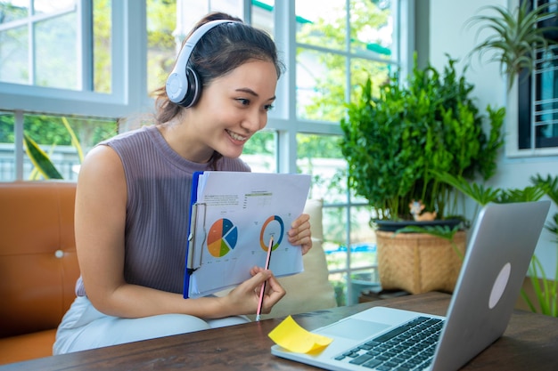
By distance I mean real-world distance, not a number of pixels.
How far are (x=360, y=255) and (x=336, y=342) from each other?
7.63 feet

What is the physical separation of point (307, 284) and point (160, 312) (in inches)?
29.7

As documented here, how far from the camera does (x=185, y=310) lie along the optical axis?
106cm

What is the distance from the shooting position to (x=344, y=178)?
296cm

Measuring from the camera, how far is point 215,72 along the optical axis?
1.16 meters

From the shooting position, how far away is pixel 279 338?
731 mm

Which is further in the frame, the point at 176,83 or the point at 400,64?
the point at 400,64

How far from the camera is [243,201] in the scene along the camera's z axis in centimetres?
96

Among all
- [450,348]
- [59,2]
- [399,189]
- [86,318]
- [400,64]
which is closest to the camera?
[450,348]

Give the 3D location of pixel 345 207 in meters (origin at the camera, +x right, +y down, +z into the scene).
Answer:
(0.41, 0.14, 2.96)

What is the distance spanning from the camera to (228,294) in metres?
1.04

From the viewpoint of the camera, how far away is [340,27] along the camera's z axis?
114 inches

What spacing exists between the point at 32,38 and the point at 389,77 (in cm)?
217

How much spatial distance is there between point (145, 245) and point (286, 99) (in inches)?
62.6

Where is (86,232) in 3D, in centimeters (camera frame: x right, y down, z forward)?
(-43, 11, 107)

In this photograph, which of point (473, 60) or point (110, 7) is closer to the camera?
point (110, 7)

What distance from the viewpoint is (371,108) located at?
8.55 feet

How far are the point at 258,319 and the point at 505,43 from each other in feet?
7.55

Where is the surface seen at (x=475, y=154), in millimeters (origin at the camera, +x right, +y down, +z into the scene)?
(1092, -173, 2639)

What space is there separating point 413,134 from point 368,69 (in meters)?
0.79

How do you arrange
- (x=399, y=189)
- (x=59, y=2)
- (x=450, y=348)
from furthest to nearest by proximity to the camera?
1. (x=399, y=189)
2. (x=59, y=2)
3. (x=450, y=348)

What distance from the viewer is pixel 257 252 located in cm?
107

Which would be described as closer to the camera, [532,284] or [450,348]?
[450,348]
